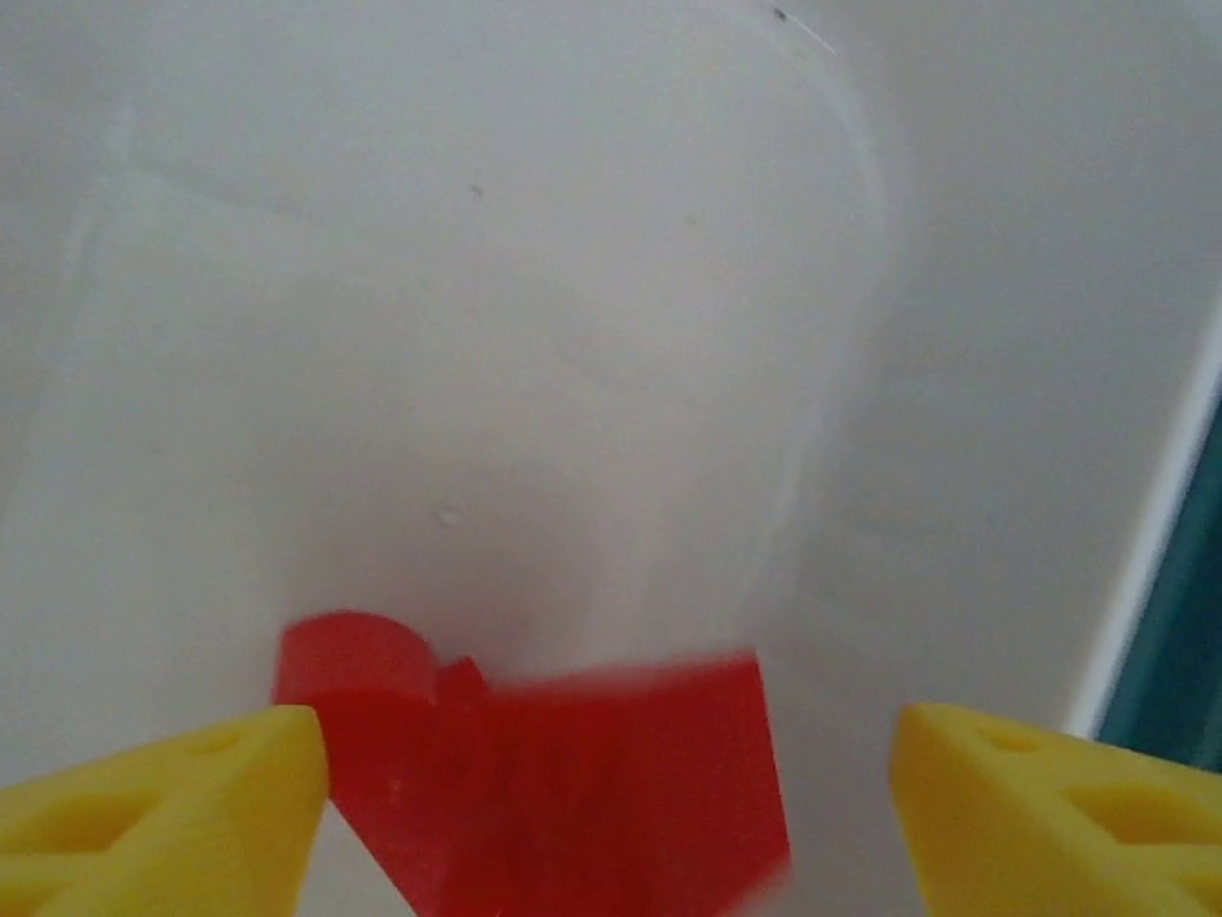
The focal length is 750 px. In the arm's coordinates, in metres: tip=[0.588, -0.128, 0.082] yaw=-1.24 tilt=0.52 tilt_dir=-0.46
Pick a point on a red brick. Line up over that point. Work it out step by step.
Red brick: at (573, 765)
Where the gripper would land: (587, 723)
Gap right in the picture: about -0.002 m
Gap up in the picture: about -0.006 m
Picture right, in the arm's axes = (cos(yaw), sin(yaw)) = (cos(-1.24), sin(-1.24)) = (0.325, -0.946)
Picture up, in the arm's axes = (-sin(yaw), cos(yaw)) = (0.946, 0.325)
Move = gap right * picture right + gap up * picture up = -0.002 * (0.325, -0.946) + (-0.006) * (0.946, 0.325) = (-0.006, 0.000) m
New position = tip + move = (0.588, -0.128) + (-0.006, 0.000) = (0.582, -0.128) m
Length of the move = sqrt((-0.006)^2 + 0.000^2) = 0.006 m
Lined up already (within 0.02 m)? 0.006 < 0.02, so yes
